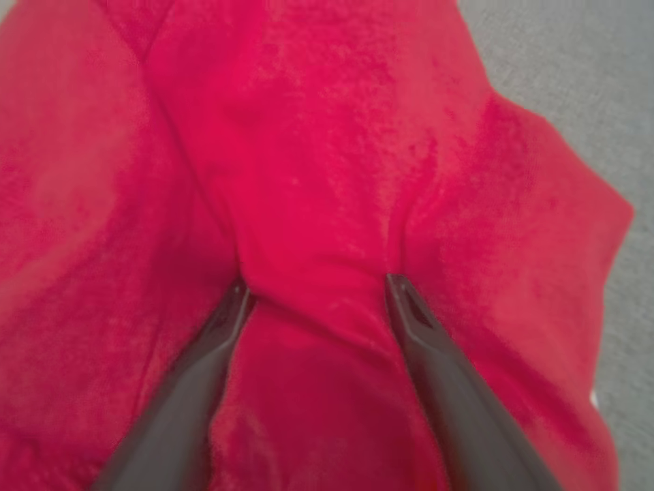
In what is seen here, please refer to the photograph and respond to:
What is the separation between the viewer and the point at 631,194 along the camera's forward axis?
109mm

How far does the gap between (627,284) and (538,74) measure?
8.1 centimetres

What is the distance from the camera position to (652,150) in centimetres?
11.6

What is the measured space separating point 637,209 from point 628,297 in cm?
3.2

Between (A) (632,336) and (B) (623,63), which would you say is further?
(B) (623,63)

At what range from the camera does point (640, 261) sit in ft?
0.327

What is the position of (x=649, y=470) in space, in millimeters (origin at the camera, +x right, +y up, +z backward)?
(84, -59, -80)

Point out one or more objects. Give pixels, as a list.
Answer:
- garment (313, 136)

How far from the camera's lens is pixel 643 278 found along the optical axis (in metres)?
0.098

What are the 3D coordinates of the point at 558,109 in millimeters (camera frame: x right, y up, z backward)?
(82, 49, -119)

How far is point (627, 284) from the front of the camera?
97mm

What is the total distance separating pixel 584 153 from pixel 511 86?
0.035 meters

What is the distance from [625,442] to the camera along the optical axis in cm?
8.2

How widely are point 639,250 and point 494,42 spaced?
9.0 centimetres

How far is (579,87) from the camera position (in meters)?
0.125

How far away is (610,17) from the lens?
14.5cm
